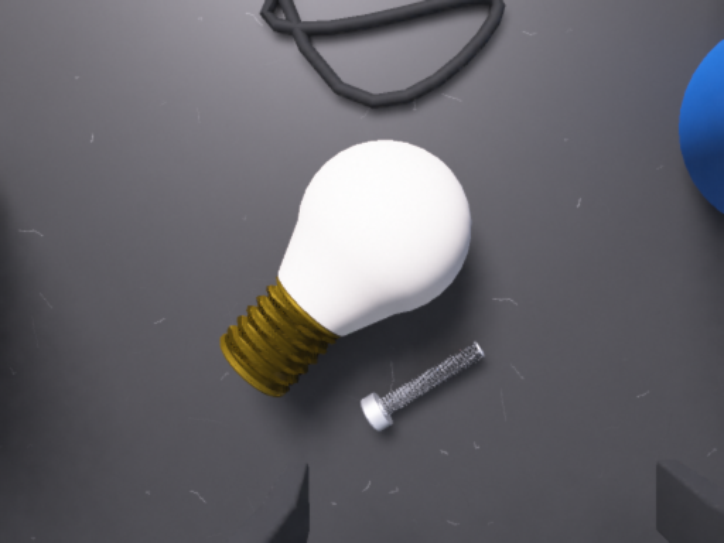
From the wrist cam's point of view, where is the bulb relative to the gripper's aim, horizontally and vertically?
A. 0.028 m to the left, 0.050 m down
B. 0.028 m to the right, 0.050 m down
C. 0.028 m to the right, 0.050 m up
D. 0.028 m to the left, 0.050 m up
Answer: D.
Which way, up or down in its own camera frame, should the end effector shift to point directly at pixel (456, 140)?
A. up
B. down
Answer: A.
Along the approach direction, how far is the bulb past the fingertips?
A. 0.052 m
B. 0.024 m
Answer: B.
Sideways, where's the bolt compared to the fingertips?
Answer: 0.010 m to the left
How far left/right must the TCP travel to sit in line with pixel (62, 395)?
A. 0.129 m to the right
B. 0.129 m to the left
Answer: B.
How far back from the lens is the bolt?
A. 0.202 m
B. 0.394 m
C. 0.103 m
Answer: A.
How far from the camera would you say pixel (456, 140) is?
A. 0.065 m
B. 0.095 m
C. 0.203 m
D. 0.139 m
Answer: C.
